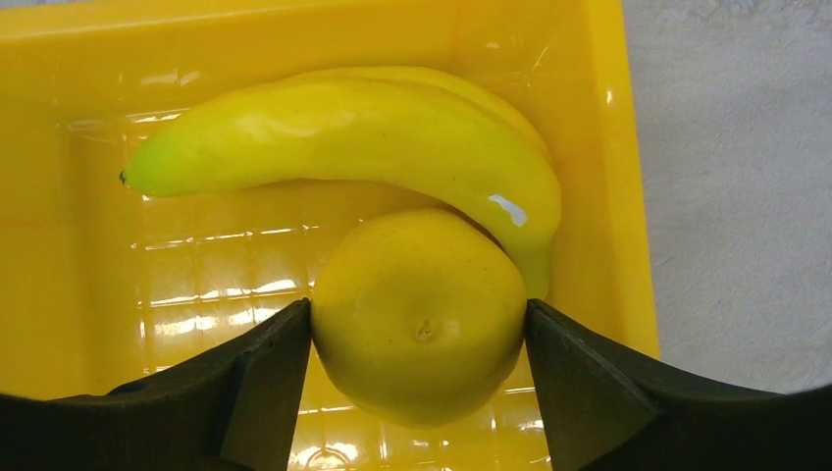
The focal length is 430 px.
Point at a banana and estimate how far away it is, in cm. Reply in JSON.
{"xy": [322, 128], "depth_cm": 12.7}
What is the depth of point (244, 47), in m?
0.148
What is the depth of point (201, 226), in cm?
19.2
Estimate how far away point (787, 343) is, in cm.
19.2
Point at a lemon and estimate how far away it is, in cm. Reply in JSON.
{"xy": [420, 294], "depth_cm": 11.8}
